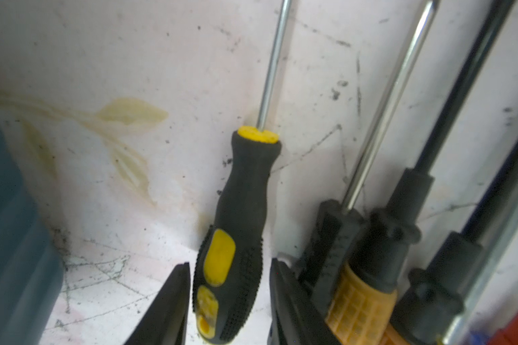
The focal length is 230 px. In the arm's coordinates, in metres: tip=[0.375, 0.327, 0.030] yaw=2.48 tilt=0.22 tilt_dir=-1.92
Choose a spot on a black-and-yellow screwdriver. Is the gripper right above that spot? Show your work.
Black-and-yellow screwdriver: at (239, 201)
Going straight down, the gripper lands at: (228, 277)
Gap right in the image ~ 0.004 m
Gap up in the image ~ 0.036 m
Image right, in the arm's axes = (cos(yaw), sin(yaw)) = (cos(2.48), sin(2.48)) = (-0.789, 0.614)
Image up, in the arm's axes = (-sin(yaw), cos(yaw)) = (-0.614, -0.789)
Move = gap right * image right + gap up * image up = 0.004 * (-0.789, 0.614) + 0.036 * (-0.614, -0.789) = (-0.025, -0.026) m
Goal = tip + move = (0.375, 0.327) + (-0.025, -0.026) = (0.350, 0.301) m
Length of the move = sqrt((-0.025)**2 + (-0.026)**2) = 0.036 m
Lined up (within 0.02 m)? 0.036 >= 0.02, so no
